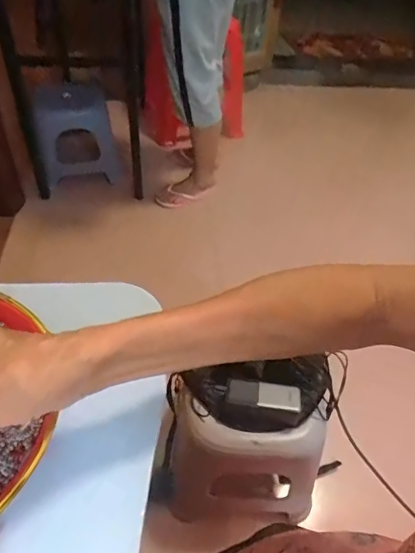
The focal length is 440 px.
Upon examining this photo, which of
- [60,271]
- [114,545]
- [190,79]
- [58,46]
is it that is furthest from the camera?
[60,271]

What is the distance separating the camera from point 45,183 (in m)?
1.732

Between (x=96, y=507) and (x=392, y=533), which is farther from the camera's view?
(x=392, y=533)

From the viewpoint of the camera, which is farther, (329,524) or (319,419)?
(329,524)

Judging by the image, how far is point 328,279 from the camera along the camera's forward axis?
0.317 metres

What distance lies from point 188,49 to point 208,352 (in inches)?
51.01

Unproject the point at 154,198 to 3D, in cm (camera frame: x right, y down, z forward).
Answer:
(-22.3, -32.6, 183.3)

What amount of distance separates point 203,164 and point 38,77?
0.692 m

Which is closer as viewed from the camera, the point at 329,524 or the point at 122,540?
the point at 122,540

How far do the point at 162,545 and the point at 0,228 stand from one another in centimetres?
131.8

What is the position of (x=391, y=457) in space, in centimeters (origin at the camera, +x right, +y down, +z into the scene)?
(53.2, 52.3, 126.8)

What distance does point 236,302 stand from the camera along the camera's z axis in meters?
0.294

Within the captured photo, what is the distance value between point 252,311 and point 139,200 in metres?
1.622

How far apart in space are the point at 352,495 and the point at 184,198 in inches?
48.09

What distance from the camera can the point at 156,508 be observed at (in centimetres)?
96.2

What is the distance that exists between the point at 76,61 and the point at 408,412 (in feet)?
5.836

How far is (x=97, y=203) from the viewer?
6.047 ft

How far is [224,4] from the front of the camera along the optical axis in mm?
1335

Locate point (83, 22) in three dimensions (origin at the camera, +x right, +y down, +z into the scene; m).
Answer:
(-0.453, -0.927, 1.600)

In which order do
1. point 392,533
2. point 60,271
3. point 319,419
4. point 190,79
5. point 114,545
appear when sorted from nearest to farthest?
point 114,545
point 319,419
point 392,533
point 190,79
point 60,271

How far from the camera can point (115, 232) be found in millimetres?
1988

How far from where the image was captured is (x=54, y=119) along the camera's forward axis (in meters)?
1.603

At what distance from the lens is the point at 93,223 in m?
1.879
